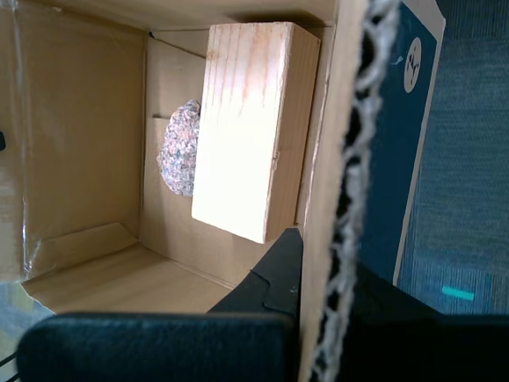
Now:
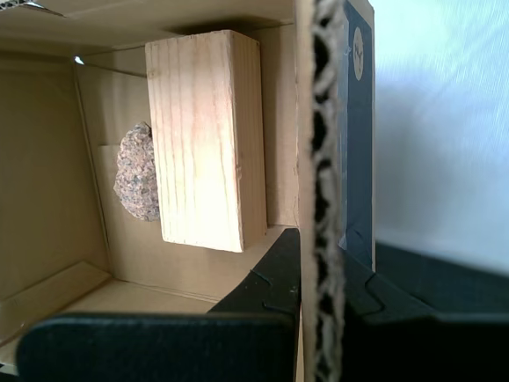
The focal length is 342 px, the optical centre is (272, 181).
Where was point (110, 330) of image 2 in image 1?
on the gripper
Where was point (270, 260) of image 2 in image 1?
on the gripper
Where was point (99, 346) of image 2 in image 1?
on the gripper
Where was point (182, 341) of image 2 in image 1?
on the gripper
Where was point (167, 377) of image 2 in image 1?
on the gripper
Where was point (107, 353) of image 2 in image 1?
on the gripper
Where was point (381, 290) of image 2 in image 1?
on the gripper
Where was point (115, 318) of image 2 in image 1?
on the gripper
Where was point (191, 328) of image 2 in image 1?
on the gripper
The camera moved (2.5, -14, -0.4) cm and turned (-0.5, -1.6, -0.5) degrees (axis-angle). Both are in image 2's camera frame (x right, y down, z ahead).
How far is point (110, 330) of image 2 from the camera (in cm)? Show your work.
Match in image 1: it moves with the camera, so can't triangulate
Depth by eye ≈ 3.4 cm
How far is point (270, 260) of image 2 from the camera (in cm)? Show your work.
Match in image 1: it moves with the camera, so can't triangulate
Depth by eye ≈ 7.9 cm
